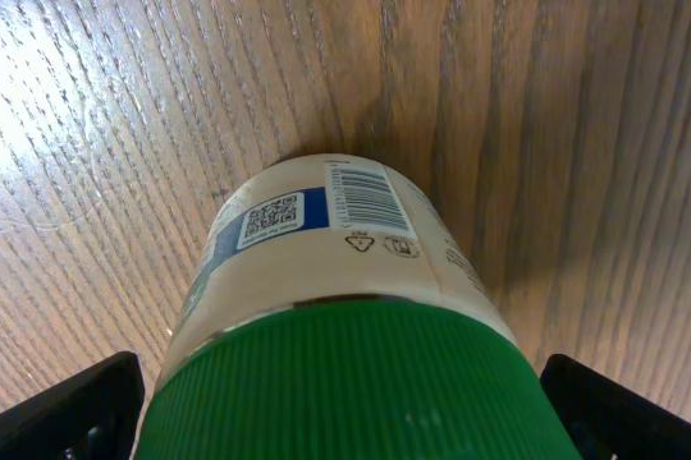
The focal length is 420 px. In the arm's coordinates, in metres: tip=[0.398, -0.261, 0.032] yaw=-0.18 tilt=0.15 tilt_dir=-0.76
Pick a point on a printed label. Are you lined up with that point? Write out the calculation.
Printed label: pixel (364, 199)
Where the gripper would land: (318, 276)
Error right in the picture ≈ 0.008 m
Error up in the picture ≈ 0.038 m
Picture right, in the arm's axes = (cos(yaw), sin(yaw)) = (cos(-0.18), sin(-0.18)) = (0.984, -0.179)
Picture up, in the arm's axes = (-sin(yaw), cos(yaw)) = (0.179, 0.984)
Move = error right · picture right + error up · picture up = 0.008 · (0.984, -0.179) + 0.038 · (0.179, 0.984) = (0.015, 0.036) m
Target = tip + move = (0.398, -0.261) + (0.015, 0.036) = (0.413, -0.225) m
Length of the move = √(0.015² + 0.036²) = 0.039 m
Lined up (within 0.02 m)? 0.039 ≥ 0.02, so no
